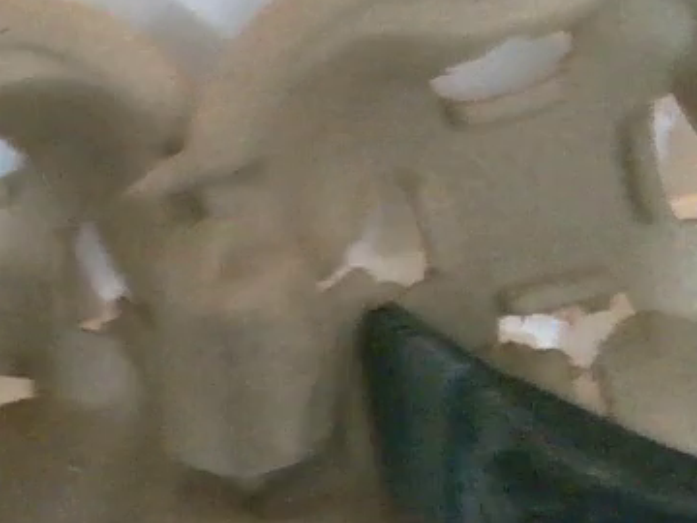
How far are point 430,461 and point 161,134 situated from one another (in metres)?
0.060

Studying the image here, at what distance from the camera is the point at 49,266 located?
122 mm

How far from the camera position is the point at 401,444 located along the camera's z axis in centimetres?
13.8

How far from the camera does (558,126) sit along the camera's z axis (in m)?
0.128

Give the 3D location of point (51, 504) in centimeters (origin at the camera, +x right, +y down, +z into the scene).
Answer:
(-4.5, 3.7, 12.3)

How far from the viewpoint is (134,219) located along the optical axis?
0.384 ft

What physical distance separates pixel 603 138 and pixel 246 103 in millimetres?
53

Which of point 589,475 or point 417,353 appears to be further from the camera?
point 417,353

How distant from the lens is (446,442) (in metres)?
0.118

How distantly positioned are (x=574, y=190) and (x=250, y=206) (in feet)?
0.157

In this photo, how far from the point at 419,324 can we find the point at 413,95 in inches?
1.39

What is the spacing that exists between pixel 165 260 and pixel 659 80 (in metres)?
0.075

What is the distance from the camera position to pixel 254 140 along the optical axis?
0.112 meters

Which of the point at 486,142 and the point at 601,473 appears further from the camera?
the point at 486,142

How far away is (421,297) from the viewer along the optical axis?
0.133 metres

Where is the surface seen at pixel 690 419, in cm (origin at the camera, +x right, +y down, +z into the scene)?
(5.1, 2.4, 14.3)

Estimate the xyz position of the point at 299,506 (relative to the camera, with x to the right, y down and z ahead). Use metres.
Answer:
(-0.008, 0.038, 0.132)

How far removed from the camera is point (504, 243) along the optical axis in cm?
13.2

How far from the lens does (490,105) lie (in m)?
0.126

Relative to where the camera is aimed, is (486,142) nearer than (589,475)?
No

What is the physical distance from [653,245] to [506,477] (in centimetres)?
5.1
